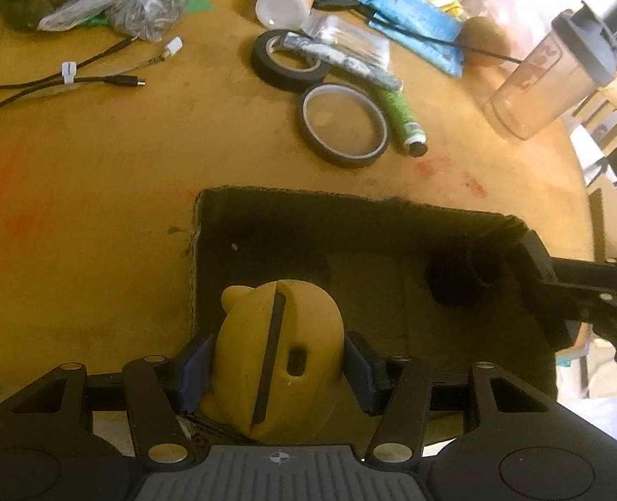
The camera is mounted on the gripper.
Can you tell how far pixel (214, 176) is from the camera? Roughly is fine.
Estimated at 0.25 m.

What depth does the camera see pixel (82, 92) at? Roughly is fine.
Pixel (82, 92) sits about 0.23 m away.

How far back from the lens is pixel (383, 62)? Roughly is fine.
About 0.30 m.

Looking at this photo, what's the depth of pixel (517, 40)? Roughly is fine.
Close to 0.40 m.

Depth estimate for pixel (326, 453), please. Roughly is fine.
Close to 0.06 m.

